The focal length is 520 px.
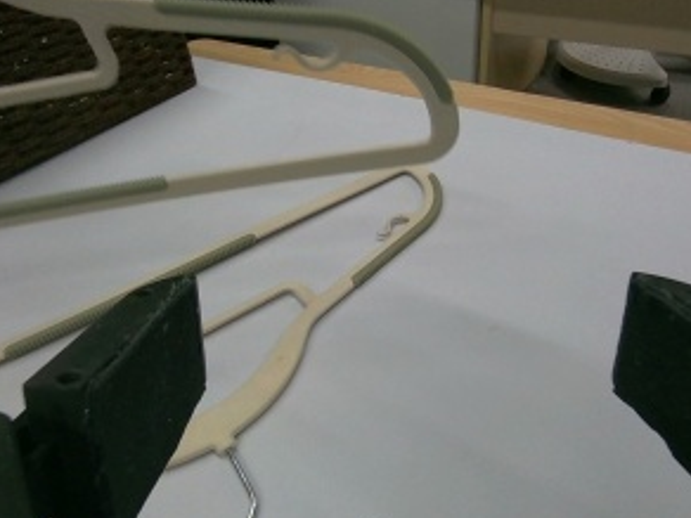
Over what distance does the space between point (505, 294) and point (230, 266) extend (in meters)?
0.162

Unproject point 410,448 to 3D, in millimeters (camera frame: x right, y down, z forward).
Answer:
(27, 79, 212)

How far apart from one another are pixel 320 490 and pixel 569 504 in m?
0.095

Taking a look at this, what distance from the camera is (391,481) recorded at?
20.3 cm

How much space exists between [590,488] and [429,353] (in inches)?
3.48

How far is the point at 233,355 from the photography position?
0.261 m

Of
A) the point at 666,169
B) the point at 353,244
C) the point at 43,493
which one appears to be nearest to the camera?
the point at 43,493

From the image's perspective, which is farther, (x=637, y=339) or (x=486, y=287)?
(x=486, y=287)

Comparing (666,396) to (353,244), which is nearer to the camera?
(666,396)

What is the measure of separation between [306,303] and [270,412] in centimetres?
6.7

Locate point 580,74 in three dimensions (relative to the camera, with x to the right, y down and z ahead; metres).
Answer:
(0.788, -0.617, 1.691)

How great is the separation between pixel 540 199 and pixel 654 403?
26.4cm

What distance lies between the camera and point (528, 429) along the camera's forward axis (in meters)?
0.212

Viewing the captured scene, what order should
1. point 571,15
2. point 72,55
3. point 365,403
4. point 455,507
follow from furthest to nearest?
point 571,15
point 72,55
point 365,403
point 455,507

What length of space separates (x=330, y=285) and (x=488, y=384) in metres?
0.105

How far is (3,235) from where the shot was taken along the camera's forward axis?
368 mm

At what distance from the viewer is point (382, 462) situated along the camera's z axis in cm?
20.9

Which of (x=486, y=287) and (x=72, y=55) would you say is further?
(x=72, y=55)

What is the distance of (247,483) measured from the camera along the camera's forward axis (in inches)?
8.16

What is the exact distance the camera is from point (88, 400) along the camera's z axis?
6.1 cm

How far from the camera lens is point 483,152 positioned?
38.5cm

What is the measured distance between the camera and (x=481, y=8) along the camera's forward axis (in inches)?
54.51

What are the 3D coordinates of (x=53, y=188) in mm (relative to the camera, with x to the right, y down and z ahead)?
(-229, -56, 412)
